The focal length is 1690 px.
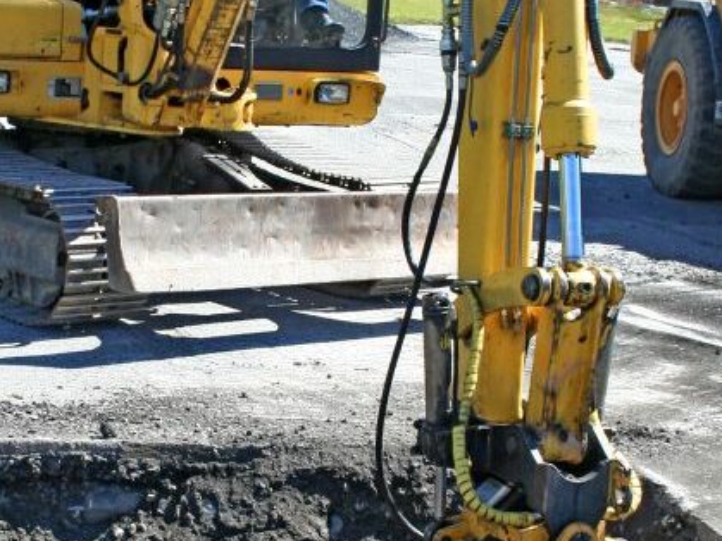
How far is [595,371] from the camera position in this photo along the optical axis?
4869 millimetres

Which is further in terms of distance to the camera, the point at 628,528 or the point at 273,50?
the point at 273,50

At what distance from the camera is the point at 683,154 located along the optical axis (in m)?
14.0

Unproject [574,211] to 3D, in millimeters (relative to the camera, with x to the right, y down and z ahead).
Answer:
(612, -169, 4899)

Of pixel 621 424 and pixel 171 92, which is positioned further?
pixel 171 92

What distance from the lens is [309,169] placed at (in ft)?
33.4

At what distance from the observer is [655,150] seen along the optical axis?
1467 centimetres

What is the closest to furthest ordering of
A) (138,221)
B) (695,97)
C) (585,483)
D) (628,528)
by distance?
(585,483) < (628,528) < (138,221) < (695,97)

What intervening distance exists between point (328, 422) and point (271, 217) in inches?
85.0

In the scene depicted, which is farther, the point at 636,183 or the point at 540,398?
the point at 636,183

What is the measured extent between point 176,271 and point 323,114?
5.45ft

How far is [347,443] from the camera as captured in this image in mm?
6918

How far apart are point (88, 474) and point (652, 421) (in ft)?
8.45

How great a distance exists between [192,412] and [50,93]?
2.91m

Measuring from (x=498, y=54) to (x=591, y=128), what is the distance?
15.4 inches

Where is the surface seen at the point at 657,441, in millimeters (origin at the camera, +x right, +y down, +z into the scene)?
(1262, 732, 7248)

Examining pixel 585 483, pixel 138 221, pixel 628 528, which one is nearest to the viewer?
pixel 585 483

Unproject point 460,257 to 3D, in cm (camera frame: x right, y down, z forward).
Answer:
(31, -4, 523)

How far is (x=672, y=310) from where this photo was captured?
9.93m

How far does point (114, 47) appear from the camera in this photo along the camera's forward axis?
9.27 meters

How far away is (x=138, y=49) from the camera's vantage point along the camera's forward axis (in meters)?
9.10

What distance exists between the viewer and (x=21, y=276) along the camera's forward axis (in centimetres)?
888

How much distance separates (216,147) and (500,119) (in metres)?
5.35
